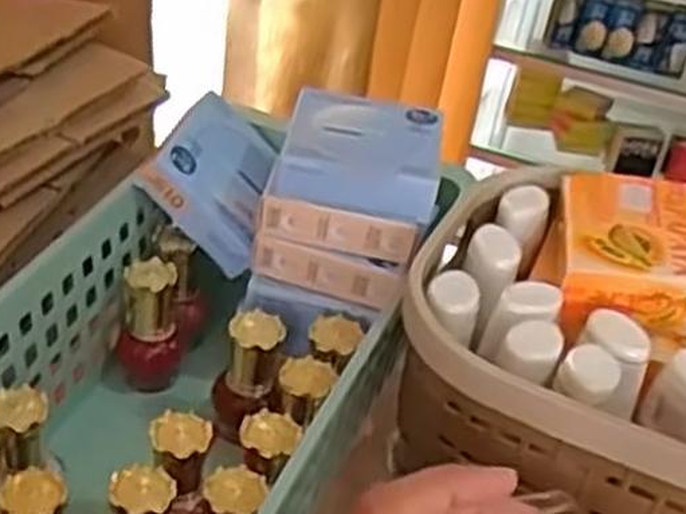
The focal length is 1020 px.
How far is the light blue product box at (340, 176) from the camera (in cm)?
42.7
